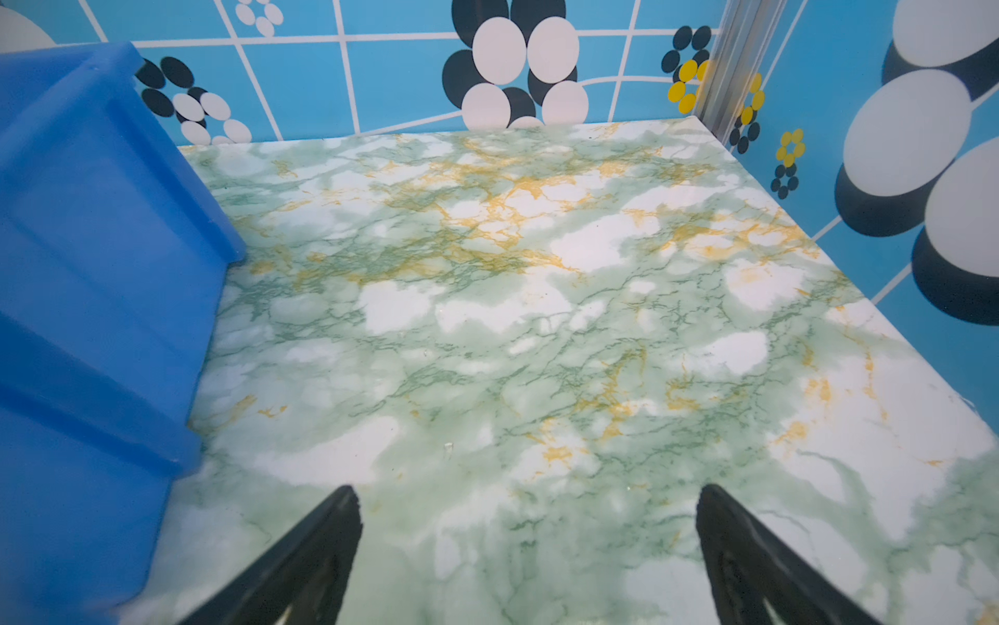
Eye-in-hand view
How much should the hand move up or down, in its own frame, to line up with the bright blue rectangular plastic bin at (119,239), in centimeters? Up by 4.3 centimeters
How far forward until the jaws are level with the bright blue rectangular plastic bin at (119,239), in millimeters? Around 90 millimeters
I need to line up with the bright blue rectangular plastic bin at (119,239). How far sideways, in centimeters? Left by 17.6 centimeters
